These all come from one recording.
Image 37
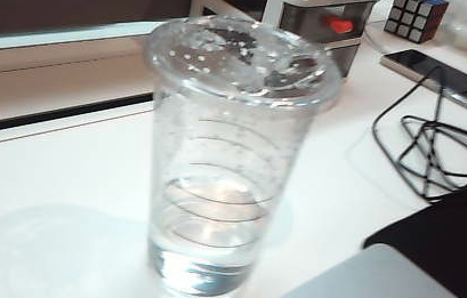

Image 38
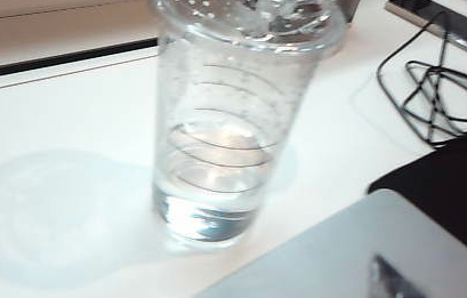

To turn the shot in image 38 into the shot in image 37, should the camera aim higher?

yes

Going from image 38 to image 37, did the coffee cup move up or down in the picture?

down

